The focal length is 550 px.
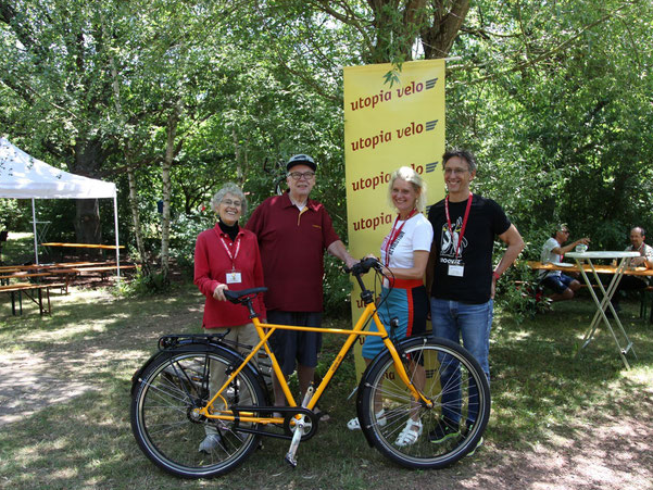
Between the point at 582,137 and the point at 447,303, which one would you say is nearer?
the point at 447,303

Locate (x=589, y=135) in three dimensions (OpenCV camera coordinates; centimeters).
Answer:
(453, -189, 948)

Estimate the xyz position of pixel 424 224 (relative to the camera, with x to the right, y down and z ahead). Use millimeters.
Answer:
(591, -125, 3337)

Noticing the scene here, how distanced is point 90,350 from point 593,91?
6163 mm

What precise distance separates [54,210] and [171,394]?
18987 millimetres

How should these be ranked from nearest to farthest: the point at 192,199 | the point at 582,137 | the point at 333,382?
the point at 333,382 < the point at 582,137 < the point at 192,199

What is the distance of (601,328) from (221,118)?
568 cm

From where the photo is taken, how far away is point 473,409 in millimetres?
3301

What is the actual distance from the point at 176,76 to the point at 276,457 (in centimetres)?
692

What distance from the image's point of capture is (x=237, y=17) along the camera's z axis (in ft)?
18.0

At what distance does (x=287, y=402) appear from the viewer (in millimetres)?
3374

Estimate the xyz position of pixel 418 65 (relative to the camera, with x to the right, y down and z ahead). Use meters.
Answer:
(0.70, -1.36, 4.20)

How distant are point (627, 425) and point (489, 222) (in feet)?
6.63

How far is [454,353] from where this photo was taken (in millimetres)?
3247

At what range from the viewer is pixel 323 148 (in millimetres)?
4683

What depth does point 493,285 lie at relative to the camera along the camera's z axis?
11.6 feet

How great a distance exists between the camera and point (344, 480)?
10.3 feet

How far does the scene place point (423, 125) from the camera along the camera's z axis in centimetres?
424

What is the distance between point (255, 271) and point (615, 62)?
151 inches

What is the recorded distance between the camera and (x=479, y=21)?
7.24 metres

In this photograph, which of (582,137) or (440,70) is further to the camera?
(582,137)

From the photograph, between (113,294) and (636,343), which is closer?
(636,343)

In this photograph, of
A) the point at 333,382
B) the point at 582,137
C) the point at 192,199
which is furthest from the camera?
the point at 192,199
